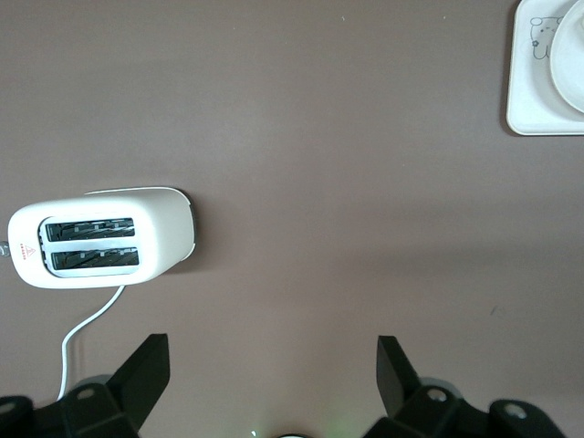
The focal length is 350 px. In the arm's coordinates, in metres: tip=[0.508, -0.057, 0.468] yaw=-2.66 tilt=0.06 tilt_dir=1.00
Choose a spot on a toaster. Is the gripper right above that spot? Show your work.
Toaster: at (100, 240)
Where the gripper would land: (303, 226)
Gap right in the image ≈ -0.290 m
Gap up in the image ≈ 0.000 m
Image right, in the arm's axes = (cos(yaw), sin(yaw)) = (cos(-2.66), sin(-2.66)) = (-0.886, -0.463)
Image up, in the arm's axes = (-sin(yaw), cos(yaw)) = (0.463, -0.886)
Move = gap right × image right + gap up × image up = -0.290 × (-0.886, -0.463) + 0.000 × (0.463, -0.886) = (0.257, 0.134) m
New position = tip + move = (0.508, -0.057) + (0.257, 0.134) = (0.765, 0.077) m
Length of the move = √(0.257² + 0.134²) = 0.290 m
Lined up (within 0.02 m)? 0.290 ≥ 0.02, so no
